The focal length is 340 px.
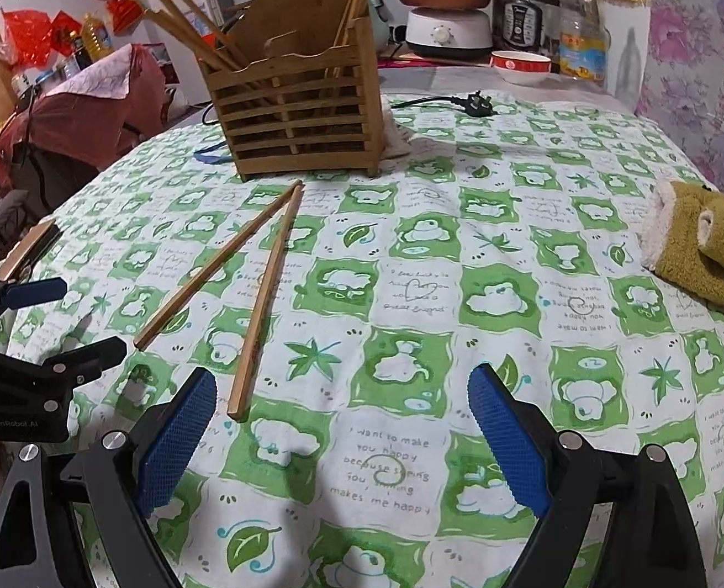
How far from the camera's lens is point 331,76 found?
8.68 inches

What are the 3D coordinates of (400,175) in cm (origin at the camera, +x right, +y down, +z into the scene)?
(3.2, -9.7, 26.7)

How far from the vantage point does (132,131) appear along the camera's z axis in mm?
1473

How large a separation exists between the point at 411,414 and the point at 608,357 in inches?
4.01

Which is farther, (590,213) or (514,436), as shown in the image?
(590,213)

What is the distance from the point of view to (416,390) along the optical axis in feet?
0.47

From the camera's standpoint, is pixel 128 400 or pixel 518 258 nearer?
pixel 128 400

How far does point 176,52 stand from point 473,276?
2.81 metres

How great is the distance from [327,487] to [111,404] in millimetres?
132

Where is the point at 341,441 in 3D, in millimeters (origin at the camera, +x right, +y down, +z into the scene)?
(-8, 61, 130)

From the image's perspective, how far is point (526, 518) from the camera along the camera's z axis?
9.5 centimetres

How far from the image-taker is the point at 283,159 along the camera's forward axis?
0.29 m

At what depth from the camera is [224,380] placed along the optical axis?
15.7 centimetres

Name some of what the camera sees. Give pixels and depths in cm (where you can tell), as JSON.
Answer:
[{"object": "green plush toy", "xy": [718, 249]}, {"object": "slatted wooden utensil holder", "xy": [296, 117], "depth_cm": 25.6}]

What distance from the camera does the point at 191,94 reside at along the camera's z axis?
2103mm

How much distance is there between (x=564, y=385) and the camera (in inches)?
5.09

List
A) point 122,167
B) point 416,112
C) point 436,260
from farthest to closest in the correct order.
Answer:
point 122,167 → point 416,112 → point 436,260

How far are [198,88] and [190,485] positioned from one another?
2.83 m
